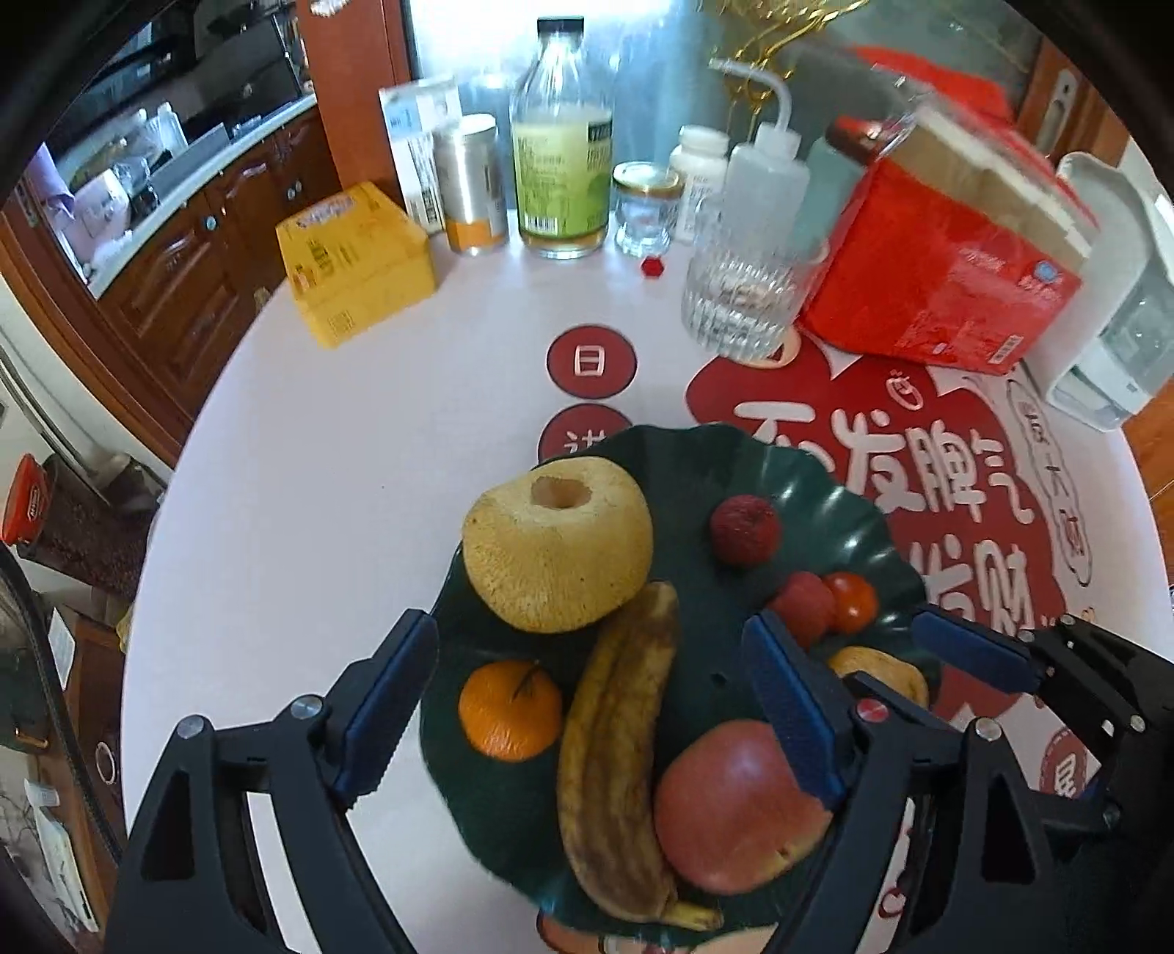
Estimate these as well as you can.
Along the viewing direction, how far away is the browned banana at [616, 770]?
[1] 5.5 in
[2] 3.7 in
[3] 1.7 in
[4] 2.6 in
1

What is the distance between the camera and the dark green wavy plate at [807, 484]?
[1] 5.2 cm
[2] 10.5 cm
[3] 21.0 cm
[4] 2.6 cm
3

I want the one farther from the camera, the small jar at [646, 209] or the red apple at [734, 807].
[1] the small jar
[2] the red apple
1

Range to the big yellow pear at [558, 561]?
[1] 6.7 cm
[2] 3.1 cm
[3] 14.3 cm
3

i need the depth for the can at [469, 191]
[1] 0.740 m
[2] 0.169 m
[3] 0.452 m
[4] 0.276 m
4

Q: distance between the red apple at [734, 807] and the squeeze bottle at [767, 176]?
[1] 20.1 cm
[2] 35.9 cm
2

